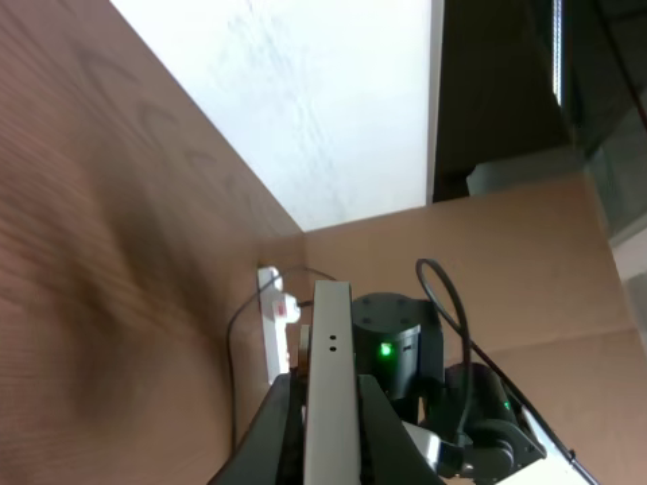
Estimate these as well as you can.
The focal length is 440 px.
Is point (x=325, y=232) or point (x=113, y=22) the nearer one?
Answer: Point (x=113, y=22)
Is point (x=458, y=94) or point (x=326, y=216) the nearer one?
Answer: Point (x=458, y=94)
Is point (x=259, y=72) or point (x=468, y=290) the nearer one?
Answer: Point (x=259, y=72)
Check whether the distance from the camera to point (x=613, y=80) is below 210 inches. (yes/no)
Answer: Yes
